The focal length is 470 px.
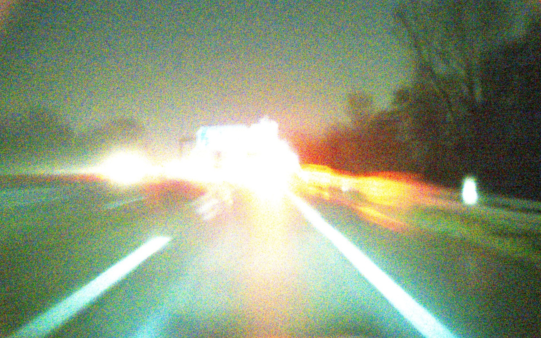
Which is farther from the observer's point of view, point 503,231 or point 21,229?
point 21,229

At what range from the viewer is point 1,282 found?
6.21 m

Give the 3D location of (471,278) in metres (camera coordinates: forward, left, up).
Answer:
(6.63, -2.88, -1.49)

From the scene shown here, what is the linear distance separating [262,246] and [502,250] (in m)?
4.67

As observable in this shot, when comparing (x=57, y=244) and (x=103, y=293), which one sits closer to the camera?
(x=103, y=293)

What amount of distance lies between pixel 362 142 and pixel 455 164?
33092mm

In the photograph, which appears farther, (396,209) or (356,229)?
(396,209)

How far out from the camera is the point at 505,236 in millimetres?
9145

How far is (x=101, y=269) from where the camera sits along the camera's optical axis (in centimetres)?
695

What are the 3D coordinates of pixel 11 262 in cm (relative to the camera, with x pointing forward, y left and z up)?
(742, 410, -141)

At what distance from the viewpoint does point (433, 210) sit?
1364 cm

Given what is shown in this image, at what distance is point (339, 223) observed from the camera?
12.7 meters

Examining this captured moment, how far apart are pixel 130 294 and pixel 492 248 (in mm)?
7278

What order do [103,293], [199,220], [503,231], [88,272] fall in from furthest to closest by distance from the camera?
[199,220], [503,231], [88,272], [103,293]

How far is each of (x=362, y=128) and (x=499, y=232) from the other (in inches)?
1082

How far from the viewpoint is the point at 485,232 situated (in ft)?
32.9

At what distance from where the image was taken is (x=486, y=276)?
671 cm

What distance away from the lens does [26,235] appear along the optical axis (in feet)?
33.2

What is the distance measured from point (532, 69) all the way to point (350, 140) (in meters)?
17.4

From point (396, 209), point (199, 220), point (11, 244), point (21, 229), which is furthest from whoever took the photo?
point (396, 209)

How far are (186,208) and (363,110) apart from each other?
23475 millimetres

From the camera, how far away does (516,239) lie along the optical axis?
8833 millimetres

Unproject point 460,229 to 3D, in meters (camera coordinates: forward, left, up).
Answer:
(11.11, -4.55, -1.39)
